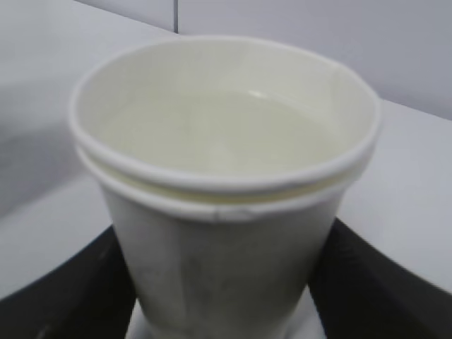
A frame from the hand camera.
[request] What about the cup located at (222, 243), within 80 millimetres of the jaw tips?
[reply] Yes
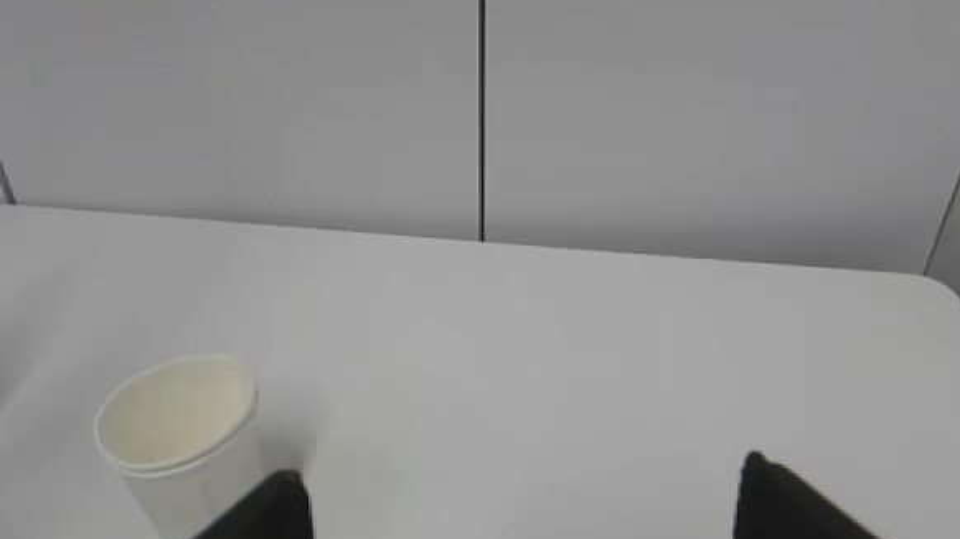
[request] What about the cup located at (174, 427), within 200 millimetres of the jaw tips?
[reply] No
